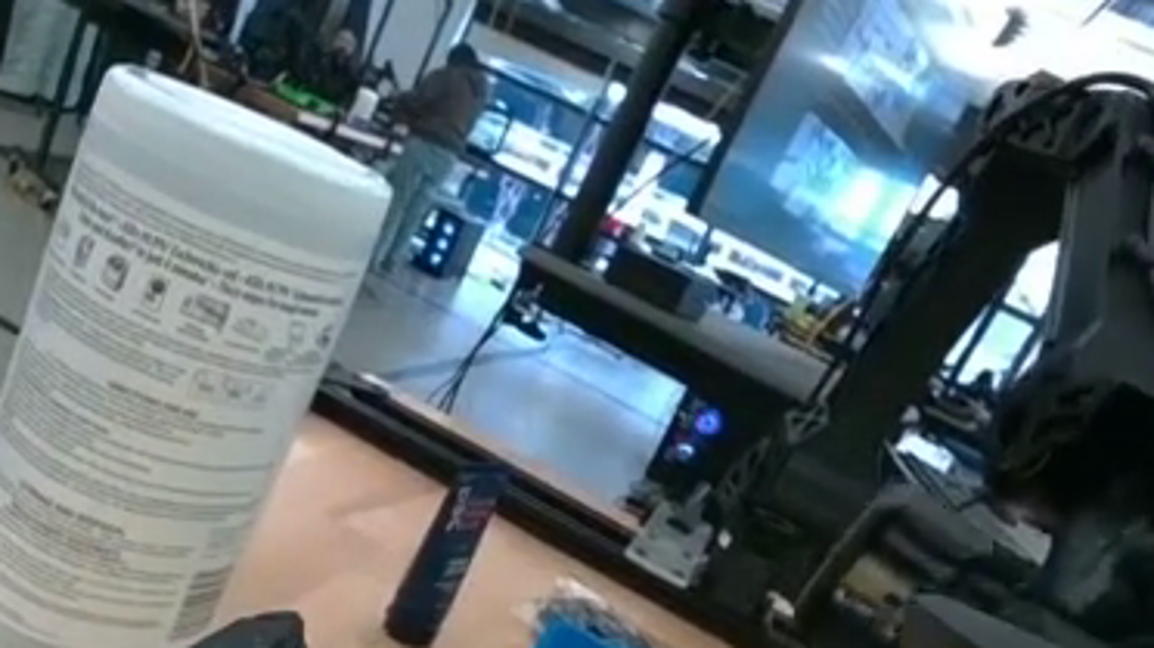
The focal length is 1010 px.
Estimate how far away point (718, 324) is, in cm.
125.7
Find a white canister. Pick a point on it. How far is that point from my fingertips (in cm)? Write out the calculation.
Where the fingertips would meet: pixel (597, 632), depth: about 11.0 cm
White canister: pixel (159, 367), depth: about 33.1 cm
Forward = object depth - fingertip depth = 33.1 - 11.0 = 22.1 cm
Right of the fingertips: about -12.4 cm
Down from the fingertips: about -4.9 cm
Straight-line distance = sqrt(forward^2 + right^2 + down^2) = sqrt(22.1^2 + (-12.4)^2 + (-4.9)^2) = 25.8 cm
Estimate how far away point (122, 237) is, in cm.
32.0
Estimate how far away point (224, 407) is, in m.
0.34
